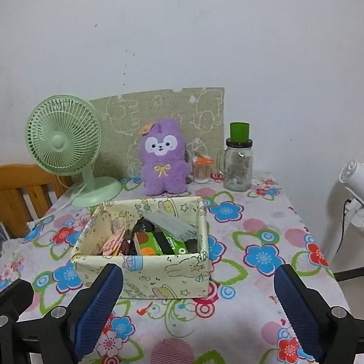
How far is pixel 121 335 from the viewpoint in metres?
0.25

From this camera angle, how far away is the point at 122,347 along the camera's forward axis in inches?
9.09

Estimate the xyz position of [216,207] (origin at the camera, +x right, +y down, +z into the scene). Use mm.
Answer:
(84, 62, 537)

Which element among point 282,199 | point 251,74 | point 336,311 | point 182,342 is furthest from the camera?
point 251,74

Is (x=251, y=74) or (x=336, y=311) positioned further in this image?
(x=251, y=74)

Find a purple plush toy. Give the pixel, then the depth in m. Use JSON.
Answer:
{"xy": [162, 162], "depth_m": 0.598}

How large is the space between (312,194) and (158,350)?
0.77 metres

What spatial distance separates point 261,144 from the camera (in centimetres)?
68.3

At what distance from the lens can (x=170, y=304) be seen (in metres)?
0.30

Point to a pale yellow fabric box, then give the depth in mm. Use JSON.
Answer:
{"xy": [163, 274], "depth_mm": 271}

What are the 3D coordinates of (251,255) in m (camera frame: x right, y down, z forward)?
(0.130, 0.135, 0.376)

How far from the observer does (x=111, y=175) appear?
0.76 metres

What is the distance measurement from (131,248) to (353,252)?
1.19 metres

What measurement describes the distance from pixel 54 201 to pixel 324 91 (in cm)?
108.9

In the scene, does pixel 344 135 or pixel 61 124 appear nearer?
pixel 61 124

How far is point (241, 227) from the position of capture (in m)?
0.46

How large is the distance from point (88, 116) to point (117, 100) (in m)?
0.20

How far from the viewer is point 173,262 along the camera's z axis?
0.26 meters

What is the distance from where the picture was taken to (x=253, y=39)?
542mm
